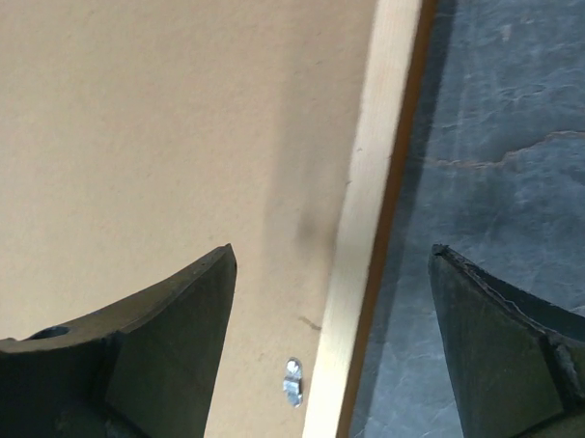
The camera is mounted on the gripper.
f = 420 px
Query: The small metal clip at (293, 374) on the left side of the tool? Return a boolean.
Result: True
